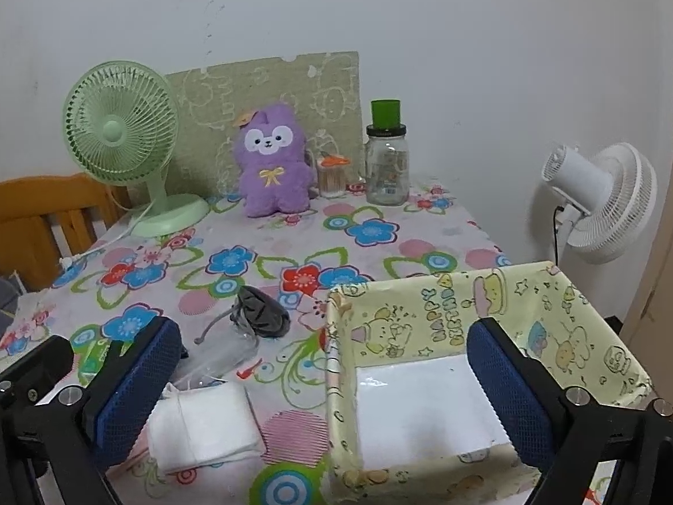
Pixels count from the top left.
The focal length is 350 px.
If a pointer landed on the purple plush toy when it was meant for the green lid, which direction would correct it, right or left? right
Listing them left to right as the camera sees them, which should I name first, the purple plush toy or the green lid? the purple plush toy
